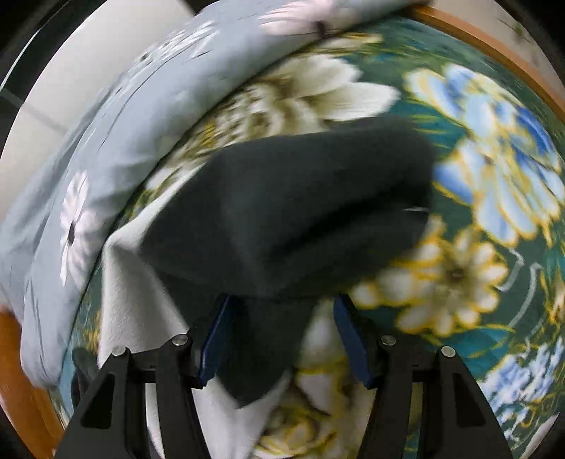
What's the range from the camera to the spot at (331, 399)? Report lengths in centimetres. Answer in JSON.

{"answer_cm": 9.6}

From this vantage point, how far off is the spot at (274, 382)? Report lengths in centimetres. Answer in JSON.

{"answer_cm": 10.8}

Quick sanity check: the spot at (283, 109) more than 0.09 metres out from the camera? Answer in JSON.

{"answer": true}

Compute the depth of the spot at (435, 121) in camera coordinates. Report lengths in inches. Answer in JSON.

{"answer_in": 4.3}

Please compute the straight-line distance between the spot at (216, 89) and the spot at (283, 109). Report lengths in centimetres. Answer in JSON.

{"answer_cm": 9.3}

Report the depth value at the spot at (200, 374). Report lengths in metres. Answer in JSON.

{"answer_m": 0.062}

